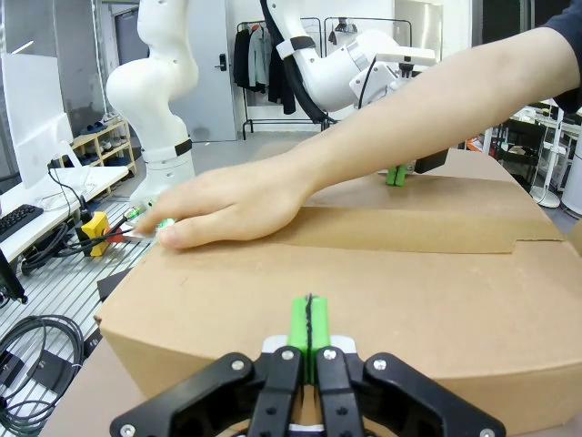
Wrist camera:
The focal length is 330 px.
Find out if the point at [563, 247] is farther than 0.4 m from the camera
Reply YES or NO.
NO
